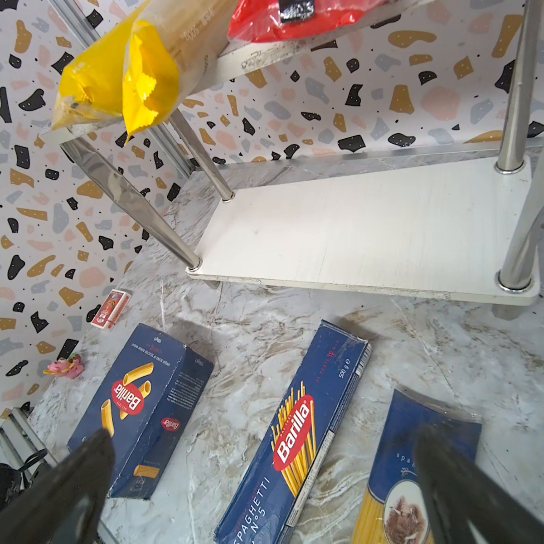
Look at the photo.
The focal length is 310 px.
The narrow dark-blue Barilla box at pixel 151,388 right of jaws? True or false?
False.

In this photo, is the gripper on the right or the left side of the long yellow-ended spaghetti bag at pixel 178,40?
right

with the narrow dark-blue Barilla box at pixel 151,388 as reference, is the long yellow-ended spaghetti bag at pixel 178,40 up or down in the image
up

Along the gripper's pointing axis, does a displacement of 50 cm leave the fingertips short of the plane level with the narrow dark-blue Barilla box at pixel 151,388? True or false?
False.

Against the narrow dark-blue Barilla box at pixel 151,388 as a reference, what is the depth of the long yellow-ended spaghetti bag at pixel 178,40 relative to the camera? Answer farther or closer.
closer

